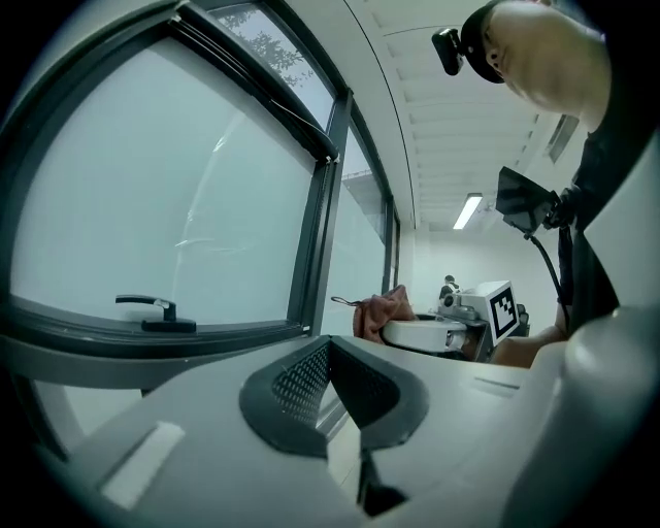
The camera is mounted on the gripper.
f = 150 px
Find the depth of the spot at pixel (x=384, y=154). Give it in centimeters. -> The camera is 153.9 cm from the spot at pixel (x=384, y=154).
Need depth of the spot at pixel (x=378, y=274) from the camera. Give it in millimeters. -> The spot at pixel (x=378, y=274) sits about 1845 mm away.
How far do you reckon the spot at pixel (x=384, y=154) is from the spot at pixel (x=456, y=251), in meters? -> Around 2.963 m.
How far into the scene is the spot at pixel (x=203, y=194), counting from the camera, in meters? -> Estimated at 0.312 m.
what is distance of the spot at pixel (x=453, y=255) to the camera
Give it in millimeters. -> Close to 3075 mm.
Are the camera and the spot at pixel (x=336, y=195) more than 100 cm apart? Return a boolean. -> False
